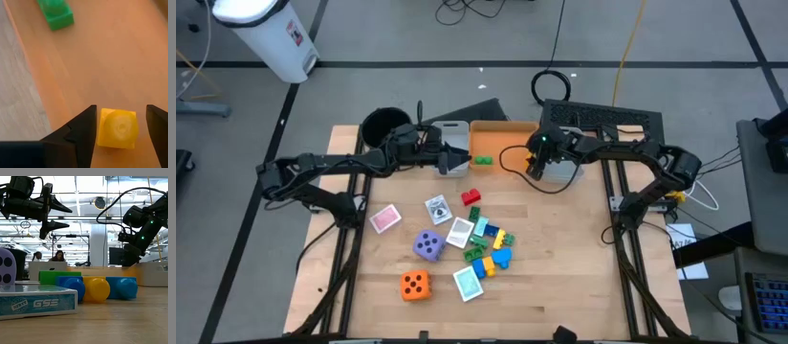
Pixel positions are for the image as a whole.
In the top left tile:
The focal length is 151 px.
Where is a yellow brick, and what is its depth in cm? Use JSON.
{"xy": [117, 128], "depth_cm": 11.0}
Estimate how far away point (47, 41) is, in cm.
18.4
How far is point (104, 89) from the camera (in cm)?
17.3
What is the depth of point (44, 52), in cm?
18.0
